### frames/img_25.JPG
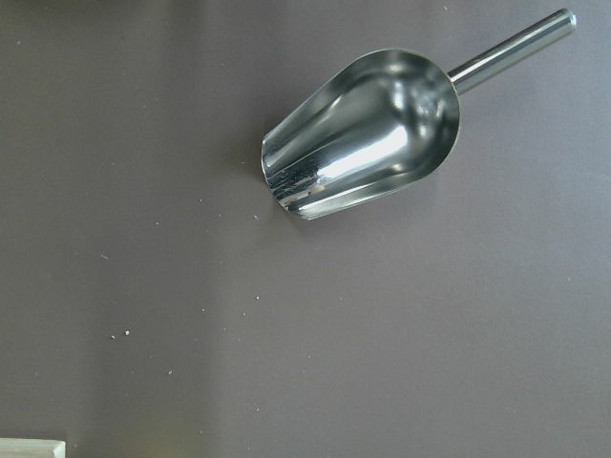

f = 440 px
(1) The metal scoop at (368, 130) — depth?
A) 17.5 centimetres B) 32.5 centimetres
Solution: B
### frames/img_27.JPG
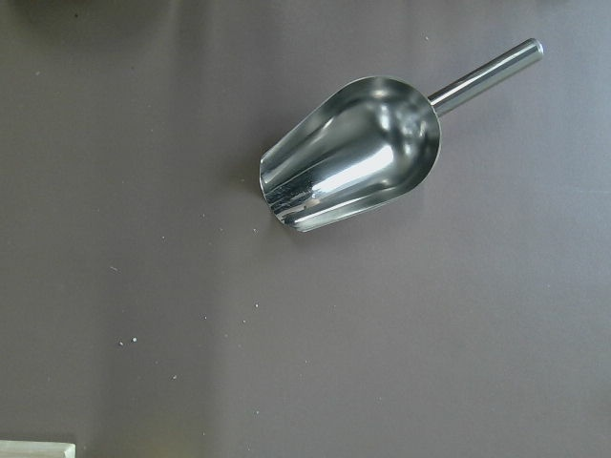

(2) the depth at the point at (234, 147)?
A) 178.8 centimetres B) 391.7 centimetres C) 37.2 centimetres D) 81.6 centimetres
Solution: C
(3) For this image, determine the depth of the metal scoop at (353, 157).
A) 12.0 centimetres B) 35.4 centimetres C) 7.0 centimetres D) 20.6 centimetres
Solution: B
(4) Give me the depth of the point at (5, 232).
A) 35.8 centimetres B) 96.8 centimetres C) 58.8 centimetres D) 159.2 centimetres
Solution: A
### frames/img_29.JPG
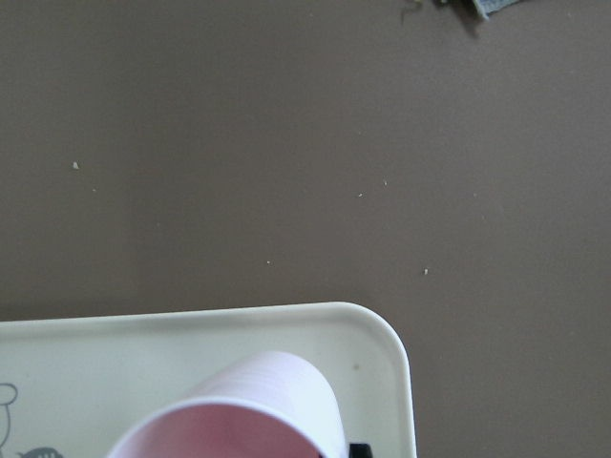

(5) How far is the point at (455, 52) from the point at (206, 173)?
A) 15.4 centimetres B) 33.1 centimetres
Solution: A
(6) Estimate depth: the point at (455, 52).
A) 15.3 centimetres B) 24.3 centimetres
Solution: B
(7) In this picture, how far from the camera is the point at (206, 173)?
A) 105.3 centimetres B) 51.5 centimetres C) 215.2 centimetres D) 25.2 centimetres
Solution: D
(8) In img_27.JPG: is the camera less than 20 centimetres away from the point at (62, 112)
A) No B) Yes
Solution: A
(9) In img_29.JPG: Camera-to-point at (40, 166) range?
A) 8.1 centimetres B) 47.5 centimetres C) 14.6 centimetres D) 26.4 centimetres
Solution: D
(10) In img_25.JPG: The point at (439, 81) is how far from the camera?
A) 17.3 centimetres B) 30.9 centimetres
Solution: B
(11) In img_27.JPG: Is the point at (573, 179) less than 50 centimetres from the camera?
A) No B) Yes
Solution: B
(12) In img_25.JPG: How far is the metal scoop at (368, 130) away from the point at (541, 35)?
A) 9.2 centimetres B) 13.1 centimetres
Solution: B
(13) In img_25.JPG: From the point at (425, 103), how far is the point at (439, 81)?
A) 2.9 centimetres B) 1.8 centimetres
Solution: B
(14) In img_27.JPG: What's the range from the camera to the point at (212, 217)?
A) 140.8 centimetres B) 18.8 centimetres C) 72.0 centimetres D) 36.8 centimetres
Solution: D
